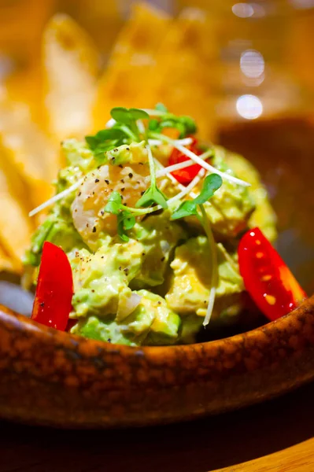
[request] With the gripper opened to 1 inch, will the microgreen sprout at (205, 221) fit between the fingers? Return a boolean.
[reply] True
[request] With the gripper opened to 6 inches, will the mashed avocado at (149, 233) fit between the fingers? Return a boolean.
[reply] True
[request] From where this photo was taken, how far away is the mashed avocado at (149, 233) in inches? Reply in plain English.
[reply] The scene depth at the mashed avocado at (149, 233) is 10.6 inches.
[request] Find the distance between the microgreen sprout at (205, 221) and the camera. Give it in inches. Reply in plain English.
[reply] The z-distance from the camera to the microgreen sprout at (205, 221) is 10.7 inches.
[request] What's the depth to the shrimp at (100, 197) in inches? Reply in plain English.
[reply] The distance between the lens and the shrimp at (100, 197) is 10.7 inches.
[request] Sanity check: how long is the microgreen sprout at (205, 221) really in inches? Reply in plain English.
[reply] Taking its longest dimension, the microgreen sprout at (205, 221) measures about 2.0 inches.
